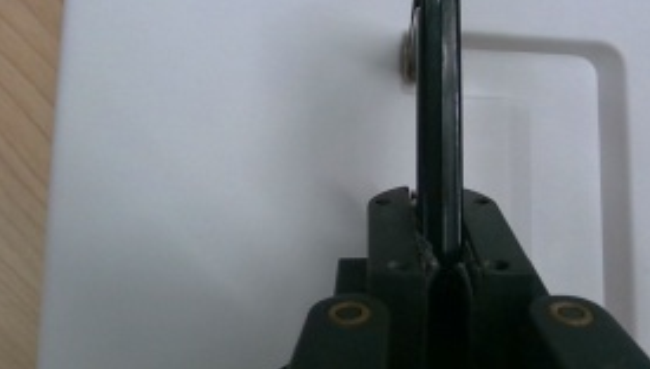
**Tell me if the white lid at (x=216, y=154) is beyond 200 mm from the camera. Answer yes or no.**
no

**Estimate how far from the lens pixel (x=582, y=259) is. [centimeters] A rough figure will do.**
17

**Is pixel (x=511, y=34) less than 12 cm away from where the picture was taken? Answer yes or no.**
no

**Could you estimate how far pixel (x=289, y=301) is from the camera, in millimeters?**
150

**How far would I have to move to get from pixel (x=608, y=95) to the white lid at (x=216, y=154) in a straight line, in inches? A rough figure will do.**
5

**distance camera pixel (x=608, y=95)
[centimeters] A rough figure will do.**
17

